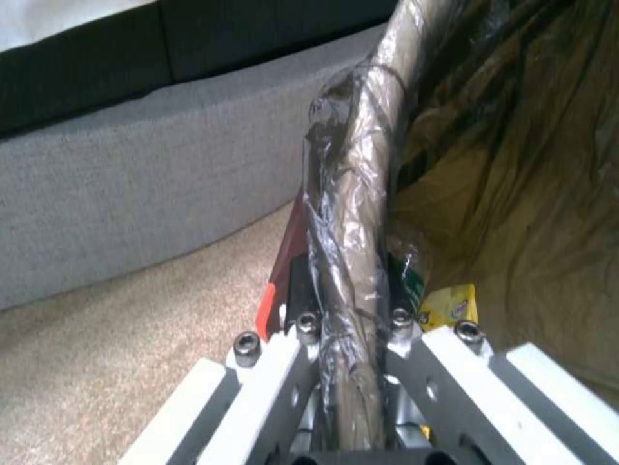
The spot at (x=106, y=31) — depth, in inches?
12.3
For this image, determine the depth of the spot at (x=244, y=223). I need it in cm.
48.3
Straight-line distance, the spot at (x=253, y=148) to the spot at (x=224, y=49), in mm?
96
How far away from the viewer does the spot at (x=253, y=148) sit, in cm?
42.5
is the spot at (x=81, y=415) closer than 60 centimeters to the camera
Yep.
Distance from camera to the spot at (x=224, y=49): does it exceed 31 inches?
Nope.
